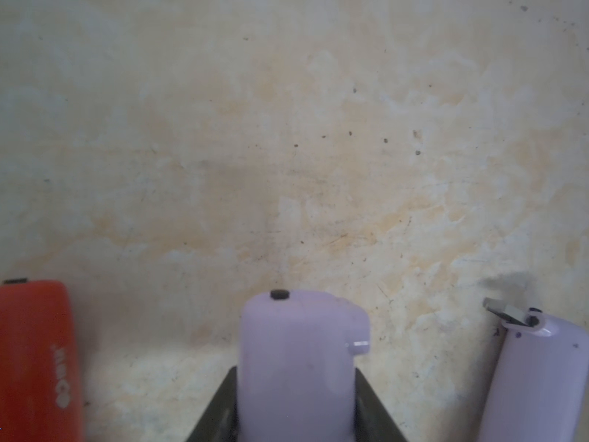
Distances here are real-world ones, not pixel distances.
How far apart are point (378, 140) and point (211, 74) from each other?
9.5 cm

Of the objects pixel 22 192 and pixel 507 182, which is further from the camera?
pixel 507 182

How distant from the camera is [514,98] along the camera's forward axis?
17.4 centimetres

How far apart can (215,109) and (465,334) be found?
191mm

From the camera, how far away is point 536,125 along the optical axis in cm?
17.9

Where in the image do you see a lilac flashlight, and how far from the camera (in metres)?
(297, 344), 0.067 metres

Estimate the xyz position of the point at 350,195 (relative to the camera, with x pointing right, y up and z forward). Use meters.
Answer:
(0.031, 0.013, 0.140)

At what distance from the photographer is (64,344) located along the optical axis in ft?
0.30

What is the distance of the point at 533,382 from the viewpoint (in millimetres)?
131

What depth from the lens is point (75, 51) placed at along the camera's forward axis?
0.11 m

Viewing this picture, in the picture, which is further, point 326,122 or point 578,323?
point 578,323

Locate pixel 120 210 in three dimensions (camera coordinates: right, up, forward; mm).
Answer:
(-78, 4, 109)

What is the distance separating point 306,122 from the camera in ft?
0.44

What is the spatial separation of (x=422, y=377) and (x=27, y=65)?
9.57 inches

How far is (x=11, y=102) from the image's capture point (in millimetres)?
101

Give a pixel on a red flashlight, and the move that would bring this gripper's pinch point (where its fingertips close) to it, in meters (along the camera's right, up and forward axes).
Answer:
(2,356), offset (-0.091, 0.015, -0.018)

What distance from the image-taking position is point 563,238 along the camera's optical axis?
181 millimetres

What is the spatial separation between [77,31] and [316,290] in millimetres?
156

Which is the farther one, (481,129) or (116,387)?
(481,129)
